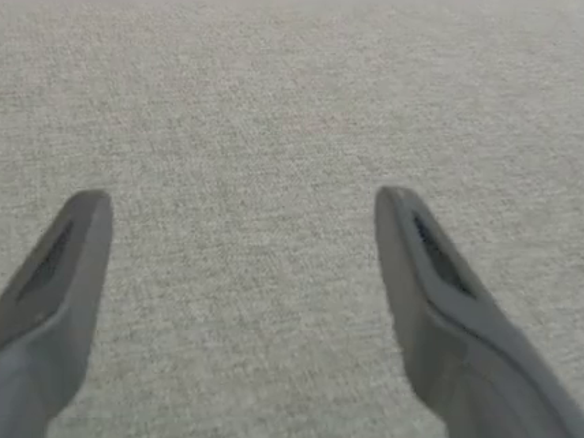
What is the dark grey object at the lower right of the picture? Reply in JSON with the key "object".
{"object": "gripper finger"}

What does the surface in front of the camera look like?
It is a plain, light grey surface with a woven, fabric-like texture.

What is the distance between the camera and the point at x=219, y=107? [cm]
20.5

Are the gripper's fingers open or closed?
The fingers are open, with a gap between them.

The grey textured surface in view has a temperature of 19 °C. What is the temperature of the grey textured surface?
19 °C

